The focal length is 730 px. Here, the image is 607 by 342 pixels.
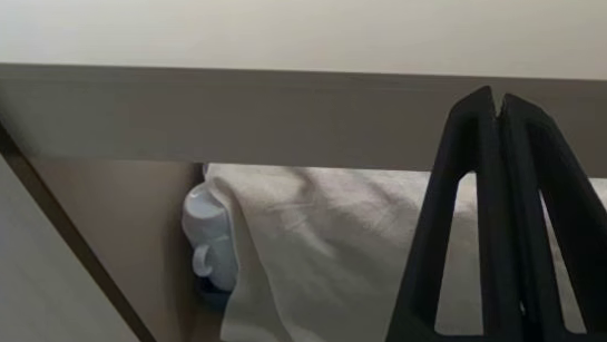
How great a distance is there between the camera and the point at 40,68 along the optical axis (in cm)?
50.4

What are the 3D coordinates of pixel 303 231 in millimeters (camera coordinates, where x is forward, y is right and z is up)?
(811, 3, -65)

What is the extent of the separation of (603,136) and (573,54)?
0.193 ft

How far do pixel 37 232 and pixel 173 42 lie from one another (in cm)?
25.9

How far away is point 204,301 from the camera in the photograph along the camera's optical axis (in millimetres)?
913

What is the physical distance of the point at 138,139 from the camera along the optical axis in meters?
0.546

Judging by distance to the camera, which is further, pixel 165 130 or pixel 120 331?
pixel 120 331

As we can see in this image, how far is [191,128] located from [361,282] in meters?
0.374

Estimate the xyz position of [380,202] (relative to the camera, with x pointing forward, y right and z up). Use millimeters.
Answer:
(785, 85, -33)

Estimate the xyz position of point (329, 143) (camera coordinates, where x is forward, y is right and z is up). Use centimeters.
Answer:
(50.1, 1.9, 2.0)

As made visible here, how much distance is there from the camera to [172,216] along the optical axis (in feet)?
2.692

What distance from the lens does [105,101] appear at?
51.8cm

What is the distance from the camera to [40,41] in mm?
519

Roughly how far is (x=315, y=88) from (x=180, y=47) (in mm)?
95

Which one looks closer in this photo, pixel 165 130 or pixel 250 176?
pixel 165 130

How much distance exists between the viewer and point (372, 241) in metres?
0.800

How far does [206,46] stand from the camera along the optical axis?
0.486m

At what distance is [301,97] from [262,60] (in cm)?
3.4

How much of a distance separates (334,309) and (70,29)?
0.460 metres

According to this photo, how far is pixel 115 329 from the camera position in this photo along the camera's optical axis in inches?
31.16

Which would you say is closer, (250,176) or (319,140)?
(319,140)
